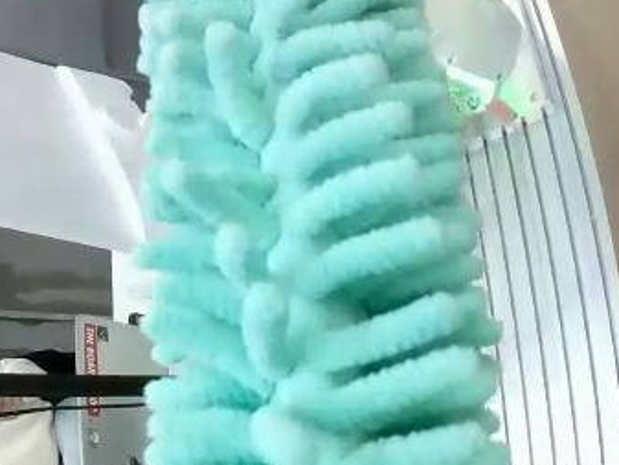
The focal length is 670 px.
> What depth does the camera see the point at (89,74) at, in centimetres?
112.3 cm, roughly.
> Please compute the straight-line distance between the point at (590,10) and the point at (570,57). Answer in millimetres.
Straight line: 50 mm.
